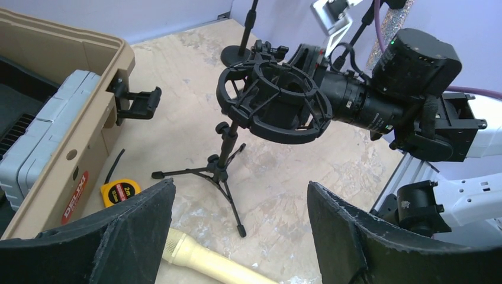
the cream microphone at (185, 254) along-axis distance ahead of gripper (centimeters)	4.6
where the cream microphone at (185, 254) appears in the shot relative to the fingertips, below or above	below
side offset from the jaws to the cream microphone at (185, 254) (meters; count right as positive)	-0.093
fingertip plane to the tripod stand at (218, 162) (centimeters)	18.7
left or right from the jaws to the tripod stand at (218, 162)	left
